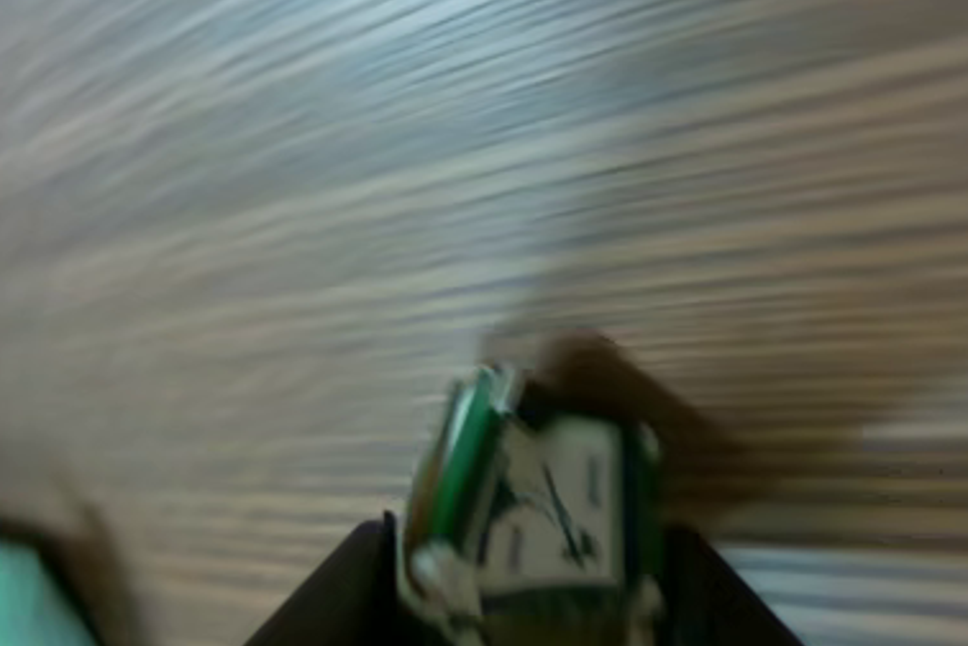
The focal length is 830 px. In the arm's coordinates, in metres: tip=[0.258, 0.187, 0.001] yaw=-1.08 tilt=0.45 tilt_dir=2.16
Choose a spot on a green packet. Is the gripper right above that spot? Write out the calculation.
Green packet: pixel (531, 521)
Where the gripper would land: (525, 558)
Gap right in the picture ≈ 0.004 m
Gap up in the picture ≈ 0.015 m
Picture right, in the arm's axes = (cos(yaw), sin(yaw)) = (cos(-1.08), sin(-1.08)) = (0.471, -0.882)
Picture up, in the arm's axes = (-sin(yaw), cos(yaw)) = (0.882, 0.471)
Move = gap right * picture right + gap up * picture up = 0.004 * (0.471, -0.882) + 0.015 * (0.882, 0.471) = (0.015, 0.004) m
Goal = tip + move = (0.258, 0.187) + (0.015, 0.004) = (0.273, 0.191) m
Length of the move = sqrt(0.015^2 + 0.004^2) = 0.016 m
Lined up (within 0.02 m)? 0.016 < 0.02, so yes
